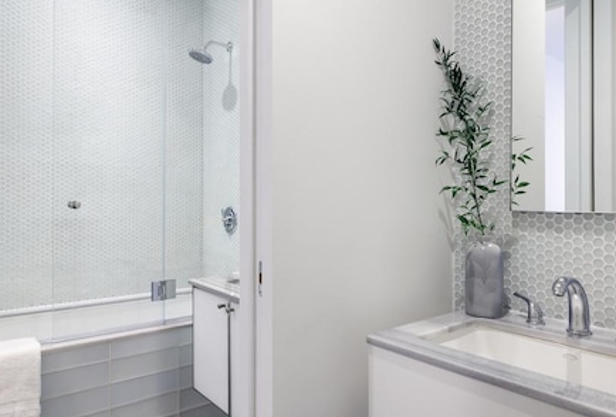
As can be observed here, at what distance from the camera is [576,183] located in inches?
55.6

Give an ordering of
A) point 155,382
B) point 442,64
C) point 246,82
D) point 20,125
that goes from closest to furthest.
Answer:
point 246,82 → point 442,64 → point 155,382 → point 20,125

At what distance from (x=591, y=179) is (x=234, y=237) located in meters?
1.51

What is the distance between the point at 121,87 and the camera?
95.3 inches

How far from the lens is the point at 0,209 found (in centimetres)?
251

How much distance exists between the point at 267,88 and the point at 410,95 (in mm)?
592

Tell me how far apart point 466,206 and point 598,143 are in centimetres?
48

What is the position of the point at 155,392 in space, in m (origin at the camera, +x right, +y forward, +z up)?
(-0.71, 2.11, -0.84)

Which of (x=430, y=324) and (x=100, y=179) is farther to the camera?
(x=100, y=179)

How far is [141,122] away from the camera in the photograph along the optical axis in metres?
2.38

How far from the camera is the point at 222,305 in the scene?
187cm

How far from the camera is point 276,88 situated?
1223 mm

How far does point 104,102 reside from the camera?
2367 mm

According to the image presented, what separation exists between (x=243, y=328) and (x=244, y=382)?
0.15 meters

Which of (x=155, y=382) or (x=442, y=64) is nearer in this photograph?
(x=442, y=64)

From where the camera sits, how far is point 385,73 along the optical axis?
1.49 m

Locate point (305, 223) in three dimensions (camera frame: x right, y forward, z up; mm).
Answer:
(-7, 1308, -41)

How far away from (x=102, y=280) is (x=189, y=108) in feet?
3.17

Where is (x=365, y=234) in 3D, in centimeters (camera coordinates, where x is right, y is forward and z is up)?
(18, 146, -8)

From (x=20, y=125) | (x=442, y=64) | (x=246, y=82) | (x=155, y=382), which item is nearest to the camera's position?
(x=246, y=82)

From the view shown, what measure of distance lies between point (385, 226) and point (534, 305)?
53 centimetres

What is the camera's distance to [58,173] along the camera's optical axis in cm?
236
